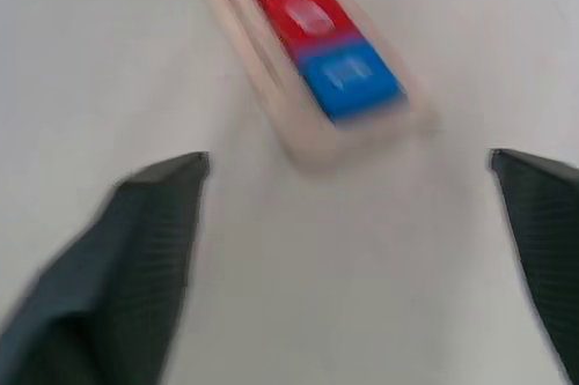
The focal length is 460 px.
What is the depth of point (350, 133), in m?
0.174
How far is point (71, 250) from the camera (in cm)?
6.3
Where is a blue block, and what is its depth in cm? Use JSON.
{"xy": [350, 81], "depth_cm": 17.7}
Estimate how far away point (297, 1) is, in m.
0.199
